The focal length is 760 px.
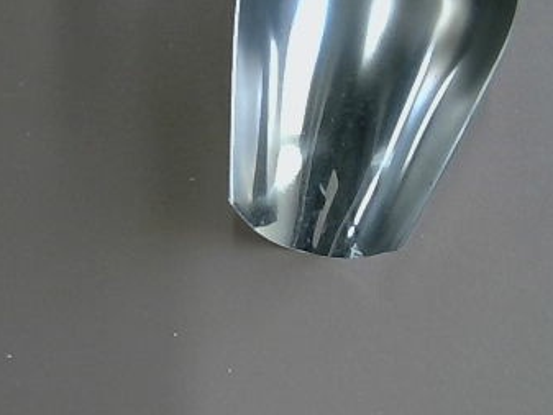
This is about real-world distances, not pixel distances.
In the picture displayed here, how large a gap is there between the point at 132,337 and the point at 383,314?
0.103 m

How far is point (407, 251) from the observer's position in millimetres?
307

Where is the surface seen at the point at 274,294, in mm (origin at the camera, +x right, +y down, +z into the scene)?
(-1, 35, 307)

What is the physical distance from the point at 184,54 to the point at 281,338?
0.398 ft

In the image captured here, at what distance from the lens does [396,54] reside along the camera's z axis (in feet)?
0.934

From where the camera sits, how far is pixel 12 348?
0.308 m

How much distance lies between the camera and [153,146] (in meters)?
0.309

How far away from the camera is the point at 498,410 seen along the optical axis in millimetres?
306

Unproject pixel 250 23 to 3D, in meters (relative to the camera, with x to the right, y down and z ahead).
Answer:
(-0.010, -0.066, 0.277)

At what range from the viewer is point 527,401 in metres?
0.306

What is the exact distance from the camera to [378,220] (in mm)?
290

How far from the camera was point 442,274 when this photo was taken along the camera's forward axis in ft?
1.007

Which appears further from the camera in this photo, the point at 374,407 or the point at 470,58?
the point at 374,407

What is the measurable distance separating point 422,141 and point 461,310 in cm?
7.2

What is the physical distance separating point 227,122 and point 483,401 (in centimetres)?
15.3

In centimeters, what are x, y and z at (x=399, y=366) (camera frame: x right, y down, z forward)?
(5.0, 6.5, 30.6)

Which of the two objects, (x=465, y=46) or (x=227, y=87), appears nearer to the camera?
(x=465, y=46)

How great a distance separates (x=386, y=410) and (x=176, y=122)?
0.145 meters

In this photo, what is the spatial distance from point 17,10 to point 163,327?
14.1 cm

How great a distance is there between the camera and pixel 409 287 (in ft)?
1.007

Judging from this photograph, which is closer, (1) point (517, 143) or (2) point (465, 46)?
(2) point (465, 46)
